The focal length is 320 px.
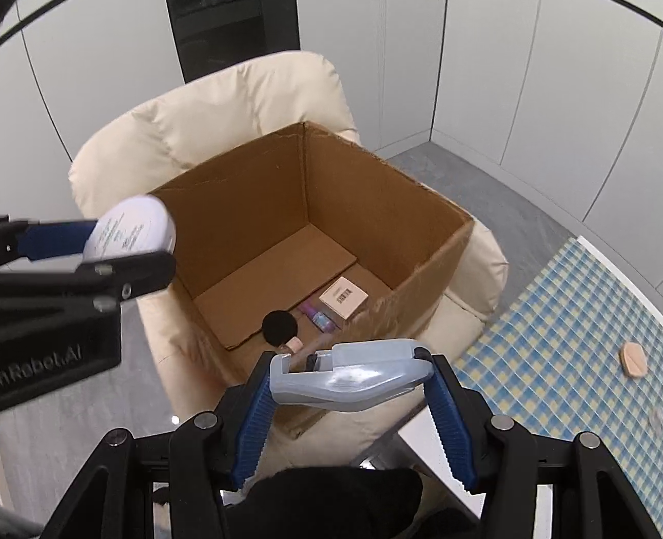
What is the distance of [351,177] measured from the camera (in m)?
0.429

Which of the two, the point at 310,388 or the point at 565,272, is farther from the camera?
the point at 565,272

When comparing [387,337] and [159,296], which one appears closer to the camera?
[387,337]

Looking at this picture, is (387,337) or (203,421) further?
(387,337)

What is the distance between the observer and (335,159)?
43.4 cm

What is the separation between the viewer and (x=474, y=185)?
4.319 ft

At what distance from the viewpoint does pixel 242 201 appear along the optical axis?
18.31 inches

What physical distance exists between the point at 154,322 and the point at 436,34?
4.897 ft

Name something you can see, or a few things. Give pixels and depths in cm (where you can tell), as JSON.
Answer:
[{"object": "small purple bottle", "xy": [321, 321], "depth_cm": 45.3}, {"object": "blue-and-yellow checked cloth", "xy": [580, 345], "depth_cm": 37.2}, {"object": "small white carton", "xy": [344, 297], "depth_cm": 44.3}, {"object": "black puff brush", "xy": [280, 327], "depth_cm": 45.3}, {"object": "peach-coloured sponge", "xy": [632, 359]}]

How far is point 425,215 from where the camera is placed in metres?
0.356

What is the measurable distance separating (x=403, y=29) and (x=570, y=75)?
26.51 inches

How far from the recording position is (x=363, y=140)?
1283 millimetres

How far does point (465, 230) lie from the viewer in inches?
11.44

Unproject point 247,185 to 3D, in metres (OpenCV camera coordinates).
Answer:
(-0.126, -0.126, 0.451)

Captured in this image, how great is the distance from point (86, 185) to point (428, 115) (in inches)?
59.72

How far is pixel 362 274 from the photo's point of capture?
1.725 feet

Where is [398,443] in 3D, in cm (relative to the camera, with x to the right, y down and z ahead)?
(8.3, 22.0, 35.3)

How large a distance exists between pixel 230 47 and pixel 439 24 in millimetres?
949
